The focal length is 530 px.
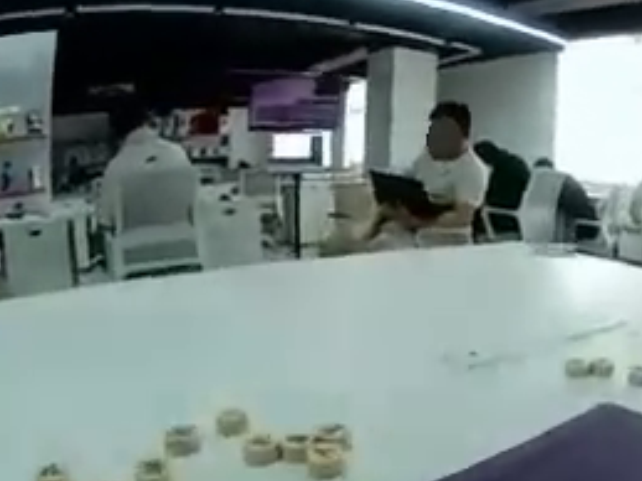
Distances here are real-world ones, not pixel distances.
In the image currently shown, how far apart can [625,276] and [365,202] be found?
5.12 m

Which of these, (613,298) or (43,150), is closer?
(613,298)

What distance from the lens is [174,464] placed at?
333 millimetres

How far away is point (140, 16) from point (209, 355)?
5162 millimetres

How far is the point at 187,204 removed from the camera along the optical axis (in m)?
2.67

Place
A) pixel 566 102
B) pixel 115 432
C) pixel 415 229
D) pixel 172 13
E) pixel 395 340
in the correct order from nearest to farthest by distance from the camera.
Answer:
pixel 115 432 < pixel 395 340 < pixel 415 229 < pixel 172 13 < pixel 566 102

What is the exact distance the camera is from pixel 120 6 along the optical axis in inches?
175.59

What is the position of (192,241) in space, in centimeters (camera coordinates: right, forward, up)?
(-68.0, 269.8, 0.6)

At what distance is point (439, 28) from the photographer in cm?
573.0

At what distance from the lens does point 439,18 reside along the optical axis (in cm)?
540.4

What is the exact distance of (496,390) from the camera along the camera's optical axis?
434 millimetres

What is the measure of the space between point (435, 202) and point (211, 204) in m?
1.27

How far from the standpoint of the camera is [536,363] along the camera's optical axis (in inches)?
19.53

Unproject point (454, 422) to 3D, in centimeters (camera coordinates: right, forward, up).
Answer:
(10.2, 37.9, -14.2)

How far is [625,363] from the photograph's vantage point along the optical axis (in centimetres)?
48.0

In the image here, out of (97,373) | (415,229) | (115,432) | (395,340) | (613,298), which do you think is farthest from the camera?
(415,229)

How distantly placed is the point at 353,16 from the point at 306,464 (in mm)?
5768

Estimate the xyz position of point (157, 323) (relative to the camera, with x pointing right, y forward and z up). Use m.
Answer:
(-0.217, 0.659, -0.102)

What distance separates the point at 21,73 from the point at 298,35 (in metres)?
3.62

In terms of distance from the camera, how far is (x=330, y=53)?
659.7 cm

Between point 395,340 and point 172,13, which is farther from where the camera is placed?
point 172,13

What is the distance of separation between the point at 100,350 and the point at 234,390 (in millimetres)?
210
